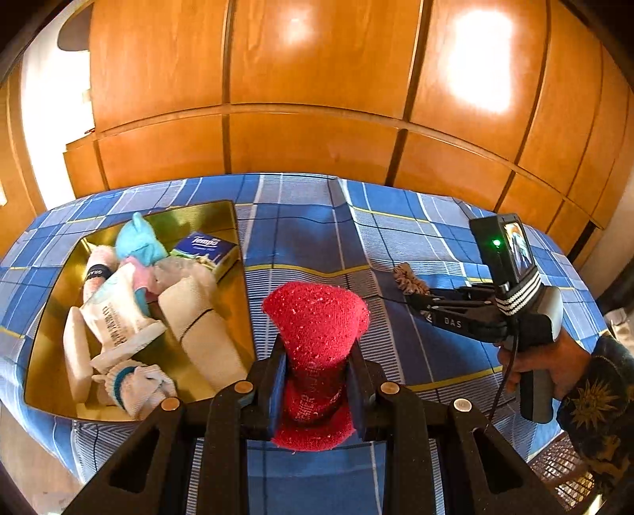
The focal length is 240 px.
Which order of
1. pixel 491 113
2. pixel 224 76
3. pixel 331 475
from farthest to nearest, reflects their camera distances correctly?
pixel 491 113 > pixel 224 76 > pixel 331 475

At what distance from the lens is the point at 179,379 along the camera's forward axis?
188mm

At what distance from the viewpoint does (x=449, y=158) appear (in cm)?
48.2

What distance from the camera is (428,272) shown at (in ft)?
1.071

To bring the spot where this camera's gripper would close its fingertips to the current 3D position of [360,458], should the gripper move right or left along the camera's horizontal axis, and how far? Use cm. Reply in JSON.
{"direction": "right", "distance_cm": 3.7}

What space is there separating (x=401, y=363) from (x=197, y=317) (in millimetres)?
192

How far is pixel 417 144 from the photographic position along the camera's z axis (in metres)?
0.464

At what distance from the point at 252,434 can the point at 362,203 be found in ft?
1.402

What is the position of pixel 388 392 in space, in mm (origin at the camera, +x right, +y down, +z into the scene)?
(24, 39, 73)

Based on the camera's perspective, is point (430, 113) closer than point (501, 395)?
No

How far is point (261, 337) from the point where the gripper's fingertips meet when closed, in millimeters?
113

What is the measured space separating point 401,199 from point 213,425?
1.644 feet

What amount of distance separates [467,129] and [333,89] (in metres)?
0.331

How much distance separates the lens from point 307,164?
1.640 feet

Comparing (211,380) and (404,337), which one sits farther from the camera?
(404,337)

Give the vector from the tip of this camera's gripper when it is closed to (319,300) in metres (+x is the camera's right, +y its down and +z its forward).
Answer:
(0.002, -0.024, -0.021)

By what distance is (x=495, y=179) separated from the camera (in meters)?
0.510

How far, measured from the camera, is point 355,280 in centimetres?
29.4

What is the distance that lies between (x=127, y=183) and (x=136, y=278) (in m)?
0.472

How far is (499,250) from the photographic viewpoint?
14.8 centimetres

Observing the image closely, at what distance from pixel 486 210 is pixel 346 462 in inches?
26.48

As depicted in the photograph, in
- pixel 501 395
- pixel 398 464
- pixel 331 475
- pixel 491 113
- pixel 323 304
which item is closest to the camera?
pixel 398 464

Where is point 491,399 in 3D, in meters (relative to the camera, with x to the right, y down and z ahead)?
(0.196, 0.137, 0.191)

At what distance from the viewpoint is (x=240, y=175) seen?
1.500 ft

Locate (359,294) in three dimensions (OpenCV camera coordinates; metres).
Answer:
(0.051, 0.021, 0.278)

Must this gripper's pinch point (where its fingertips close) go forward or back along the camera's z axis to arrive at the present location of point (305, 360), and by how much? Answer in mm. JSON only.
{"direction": "back", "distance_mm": 35}

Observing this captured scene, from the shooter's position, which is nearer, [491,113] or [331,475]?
[331,475]
